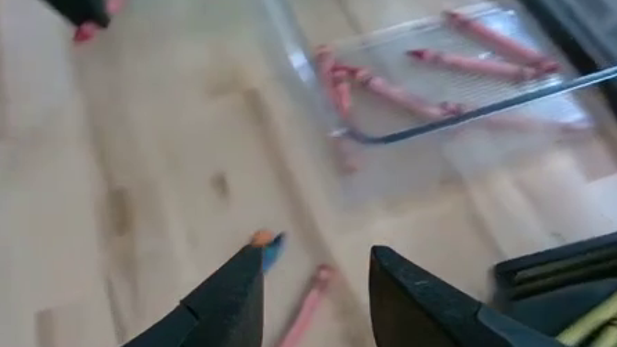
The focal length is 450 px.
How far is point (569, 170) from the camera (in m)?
0.297
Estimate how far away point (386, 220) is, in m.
0.283
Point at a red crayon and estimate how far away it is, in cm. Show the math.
Location: (511, 47)
Opposite edges: (444, 15), (555, 70)
Size in the image = sqrt((555 - 444)^2 + (70 - 15)^2) = 124 px
True size: about 9.2 cm
Depth = focal length * true size / size in the image = 450 * 9.2 / 124 = 33.4 cm
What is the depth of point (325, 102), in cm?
31.8
